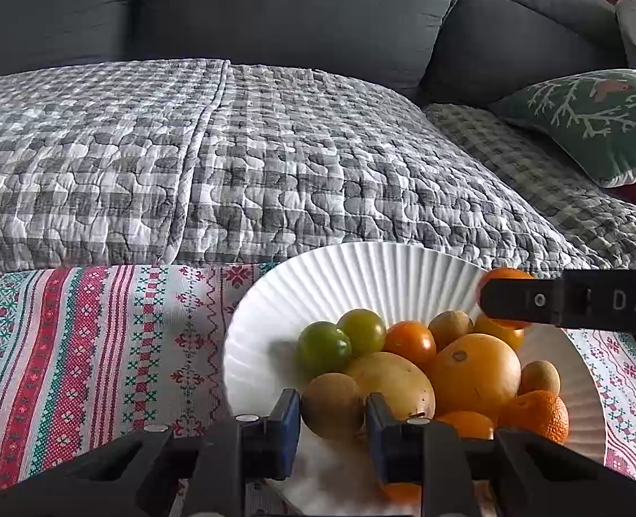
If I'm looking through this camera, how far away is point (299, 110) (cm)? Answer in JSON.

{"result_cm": 48.6}

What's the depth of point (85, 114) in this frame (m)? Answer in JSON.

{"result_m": 0.344}

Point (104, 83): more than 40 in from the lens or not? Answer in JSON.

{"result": false}

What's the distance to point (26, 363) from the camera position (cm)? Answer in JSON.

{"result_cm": 19.5}

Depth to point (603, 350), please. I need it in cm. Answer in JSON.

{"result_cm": 28.5}

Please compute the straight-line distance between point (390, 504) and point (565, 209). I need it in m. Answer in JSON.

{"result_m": 0.405}

